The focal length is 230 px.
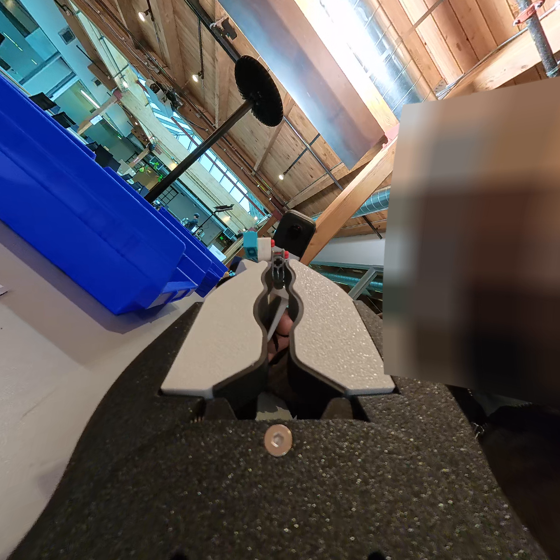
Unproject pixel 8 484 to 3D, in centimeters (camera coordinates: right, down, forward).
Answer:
(-10.3, 7.8, 9.0)

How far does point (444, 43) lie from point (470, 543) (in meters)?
2.983

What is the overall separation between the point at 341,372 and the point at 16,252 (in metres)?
0.291

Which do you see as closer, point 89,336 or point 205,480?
point 205,480

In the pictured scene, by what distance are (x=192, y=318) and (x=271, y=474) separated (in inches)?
2.25

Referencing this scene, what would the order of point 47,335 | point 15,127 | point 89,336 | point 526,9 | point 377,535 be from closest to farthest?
1. point 377,535
2. point 47,335
3. point 89,336
4. point 15,127
5. point 526,9

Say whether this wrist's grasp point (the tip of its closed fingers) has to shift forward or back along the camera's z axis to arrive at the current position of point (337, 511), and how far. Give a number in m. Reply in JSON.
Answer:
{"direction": "back", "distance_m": 0.104}

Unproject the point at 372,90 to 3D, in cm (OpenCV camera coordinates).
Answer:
(78.4, -160.1, 198.3)

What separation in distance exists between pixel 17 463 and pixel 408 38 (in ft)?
10.163

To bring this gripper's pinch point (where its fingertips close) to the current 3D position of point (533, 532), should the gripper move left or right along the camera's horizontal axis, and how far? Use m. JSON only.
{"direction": "right", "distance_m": 0.178}

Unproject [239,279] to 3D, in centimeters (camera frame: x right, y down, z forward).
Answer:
(-1.9, 0.0, 10.9)

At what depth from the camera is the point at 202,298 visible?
0.667m

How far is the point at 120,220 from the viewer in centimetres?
23.3

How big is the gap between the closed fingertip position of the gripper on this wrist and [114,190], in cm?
19.8

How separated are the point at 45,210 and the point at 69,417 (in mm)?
208

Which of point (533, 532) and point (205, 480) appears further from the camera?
point (533, 532)

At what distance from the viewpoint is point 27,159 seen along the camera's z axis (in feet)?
0.735

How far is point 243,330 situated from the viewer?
0.269 ft

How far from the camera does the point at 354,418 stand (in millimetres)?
61

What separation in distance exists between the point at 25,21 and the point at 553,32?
26.896 feet

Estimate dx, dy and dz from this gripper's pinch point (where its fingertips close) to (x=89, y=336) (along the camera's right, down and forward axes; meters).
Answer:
(-0.153, 0.055, 0.046)

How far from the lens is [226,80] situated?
4.094 metres

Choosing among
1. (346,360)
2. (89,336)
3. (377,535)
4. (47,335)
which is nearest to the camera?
(377,535)

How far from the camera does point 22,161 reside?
224mm

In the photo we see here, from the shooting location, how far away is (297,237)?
0.959 ft

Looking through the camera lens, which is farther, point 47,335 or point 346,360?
point 47,335

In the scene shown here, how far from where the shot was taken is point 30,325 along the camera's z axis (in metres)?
0.156
